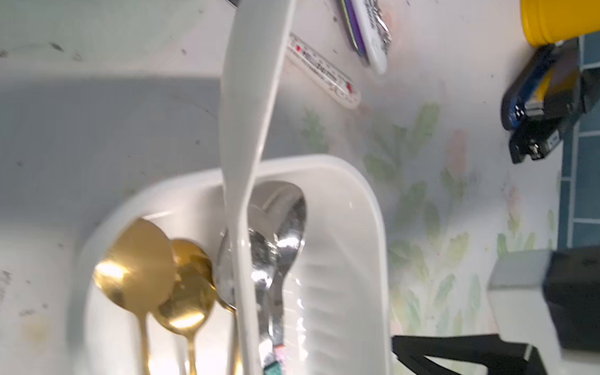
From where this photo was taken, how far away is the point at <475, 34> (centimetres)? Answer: The camera is 40.2cm from the point at <475, 34>.
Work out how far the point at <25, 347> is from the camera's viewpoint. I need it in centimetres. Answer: Looks like 14.4cm.
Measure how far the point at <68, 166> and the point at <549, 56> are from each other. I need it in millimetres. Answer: 542mm
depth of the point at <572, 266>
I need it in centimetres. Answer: Estimated at 15.9cm.
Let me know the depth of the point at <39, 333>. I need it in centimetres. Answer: Close to 14.8cm.
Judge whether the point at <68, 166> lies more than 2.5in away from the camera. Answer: Yes.
